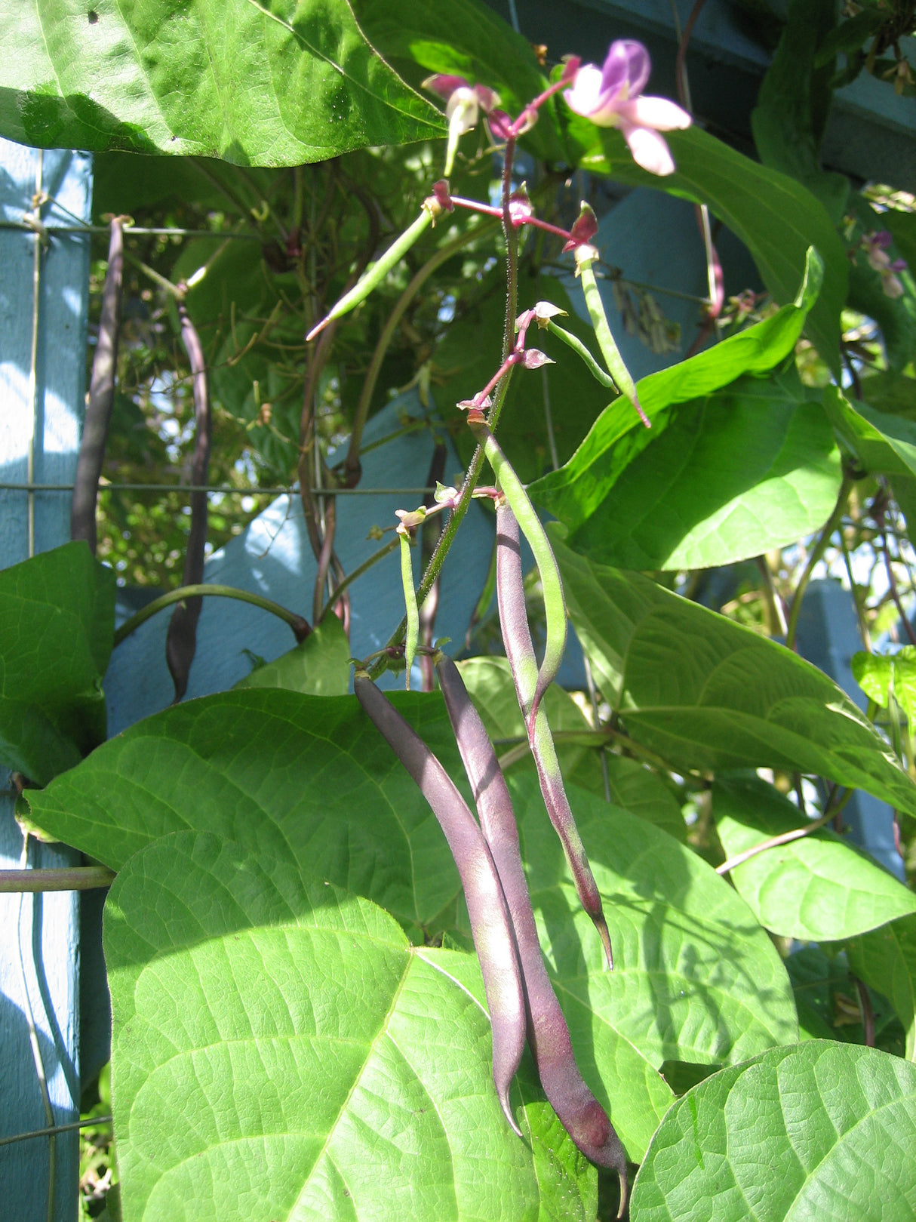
Which is closest to the camera between the dark purple bean pod @ (529, 947) and pixel (38, 745)?
Answer:
The dark purple bean pod @ (529, 947).
Please compare the twining stem @ (491, 414) and pixel (714, 393) and say which is nearer to the camera.
Answer:
The twining stem @ (491, 414).
Pixel (505, 1002) or pixel (596, 997), farther from camera?
Answer:
Pixel (596, 997).
